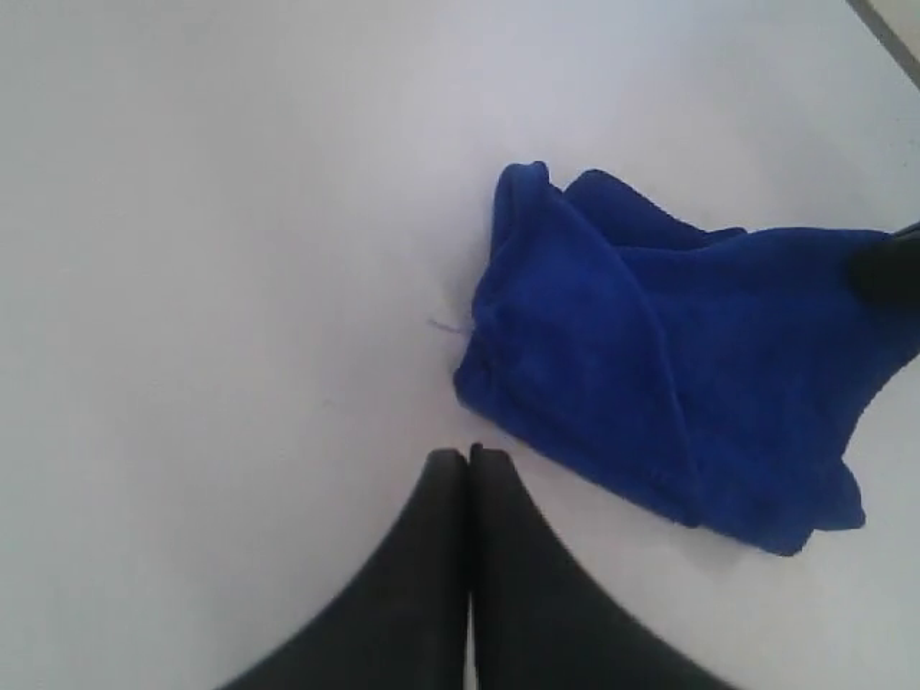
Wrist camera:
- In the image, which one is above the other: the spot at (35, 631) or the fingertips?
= the fingertips
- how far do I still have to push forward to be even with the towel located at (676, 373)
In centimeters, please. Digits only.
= 19.9
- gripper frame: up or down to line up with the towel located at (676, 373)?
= down
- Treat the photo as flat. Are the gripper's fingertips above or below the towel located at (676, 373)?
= below
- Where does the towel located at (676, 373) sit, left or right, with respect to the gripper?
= right
